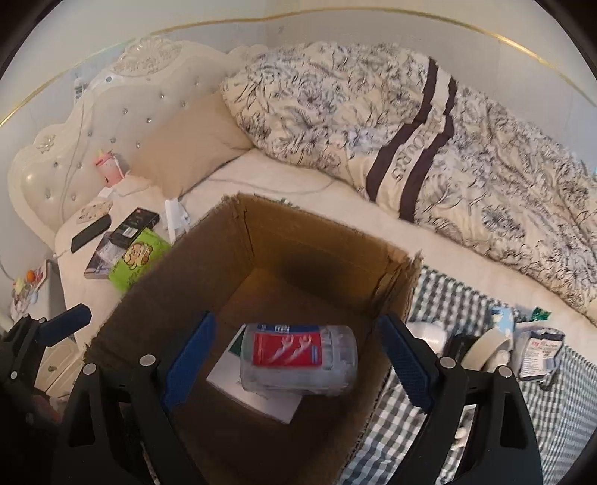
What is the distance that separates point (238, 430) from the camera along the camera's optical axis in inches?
8.17

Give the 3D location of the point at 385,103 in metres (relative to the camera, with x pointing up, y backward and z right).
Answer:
(0.429, -0.536, 0.255)

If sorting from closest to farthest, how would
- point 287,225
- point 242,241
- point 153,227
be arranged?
point 287,225 < point 242,241 < point 153,227

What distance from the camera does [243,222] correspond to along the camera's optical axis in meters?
0.286

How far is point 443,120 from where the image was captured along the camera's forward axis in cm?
49.5

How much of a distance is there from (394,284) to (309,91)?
592 millimetres

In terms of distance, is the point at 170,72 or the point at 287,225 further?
the point at 170,72

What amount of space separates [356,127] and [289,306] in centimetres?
46.9

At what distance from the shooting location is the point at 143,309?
0.190m

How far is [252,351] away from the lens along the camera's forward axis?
0.150m

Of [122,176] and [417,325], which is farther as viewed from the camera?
[122,176]

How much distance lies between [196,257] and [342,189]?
38.8 cm

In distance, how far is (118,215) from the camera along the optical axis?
1.710ft

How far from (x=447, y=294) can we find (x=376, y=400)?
27.6cm

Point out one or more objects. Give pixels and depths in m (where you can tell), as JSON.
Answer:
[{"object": "clear floss-pick jar", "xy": [298, 360]}, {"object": "cardboard box", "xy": [306, 238], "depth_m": 0.253}, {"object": "checked cloth", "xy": [447, 298], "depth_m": 0.313}]

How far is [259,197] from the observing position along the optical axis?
0.252m

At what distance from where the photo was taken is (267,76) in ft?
1.769

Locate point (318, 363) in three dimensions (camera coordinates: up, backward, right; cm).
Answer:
(-7.7, -14.4, 1.4)
